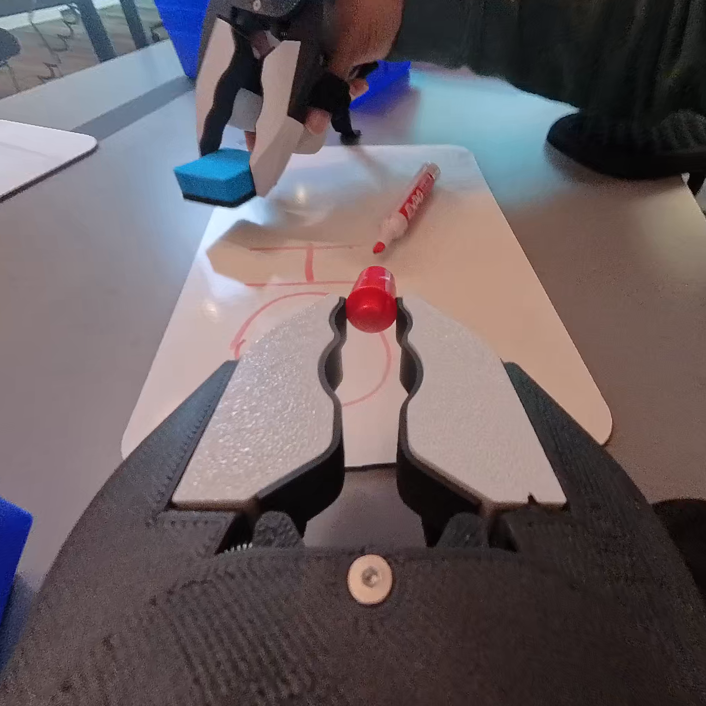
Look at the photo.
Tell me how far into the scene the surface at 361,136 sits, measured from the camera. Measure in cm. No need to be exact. Its depth is about 38 centimeters.
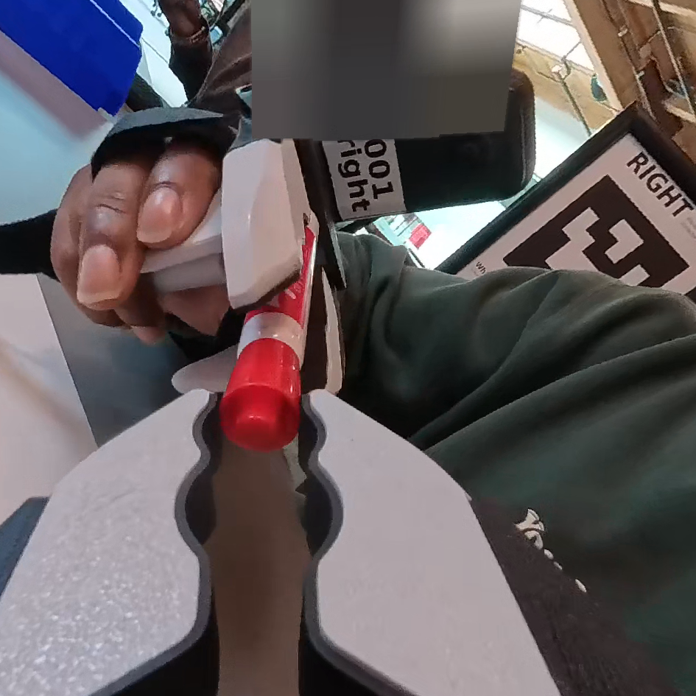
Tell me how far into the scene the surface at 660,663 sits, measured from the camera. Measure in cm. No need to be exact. Its depth is about 28 centimeters.
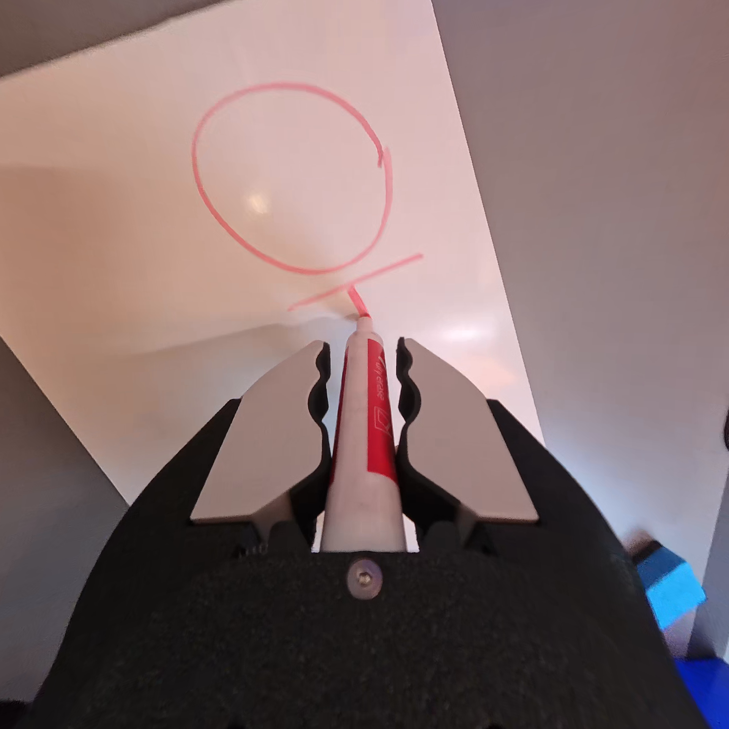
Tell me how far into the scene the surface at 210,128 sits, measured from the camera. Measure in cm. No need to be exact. Its depth is about 13 centimeters.
